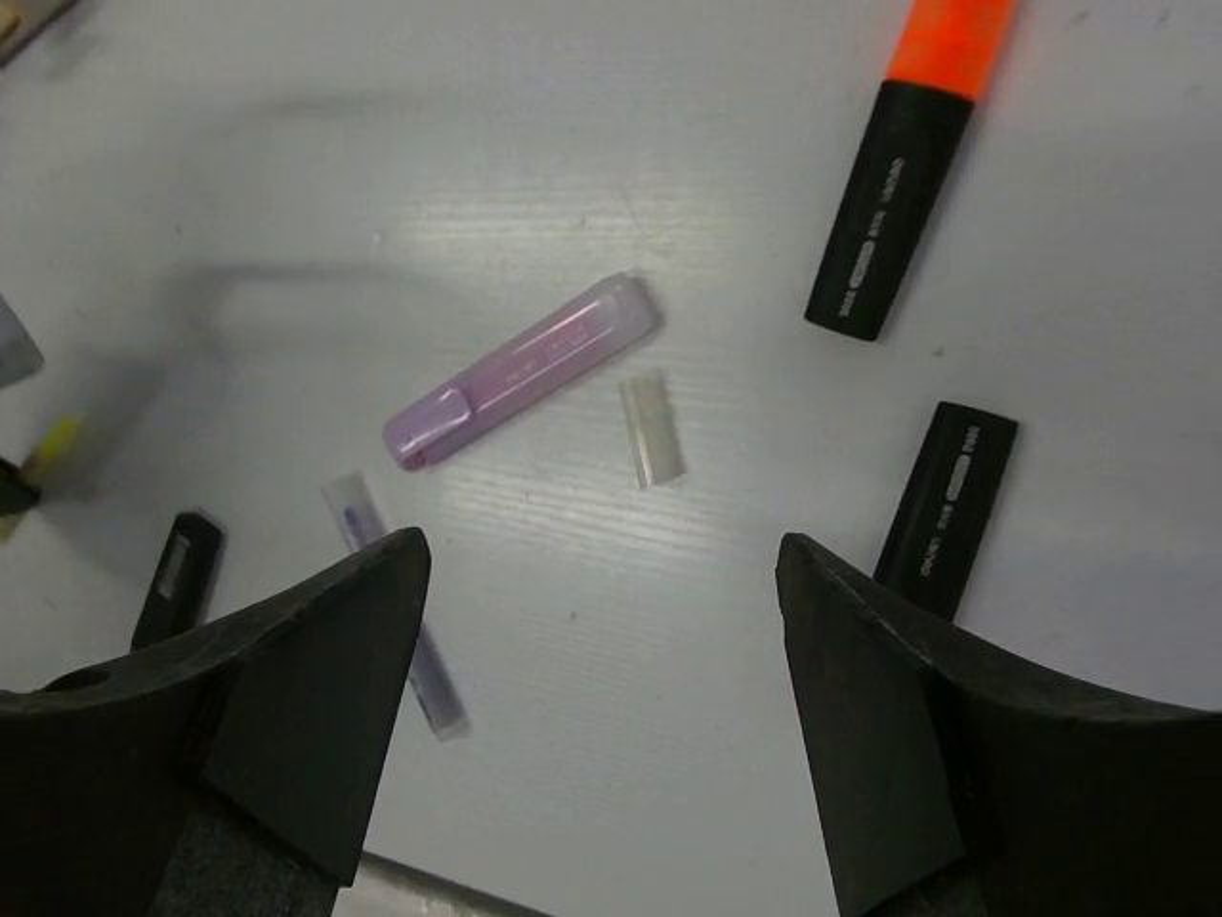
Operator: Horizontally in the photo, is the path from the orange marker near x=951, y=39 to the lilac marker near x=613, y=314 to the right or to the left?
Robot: Left.
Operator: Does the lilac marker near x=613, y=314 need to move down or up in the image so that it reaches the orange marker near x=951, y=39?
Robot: Up.
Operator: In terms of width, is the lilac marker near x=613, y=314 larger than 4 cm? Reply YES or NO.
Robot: NO.
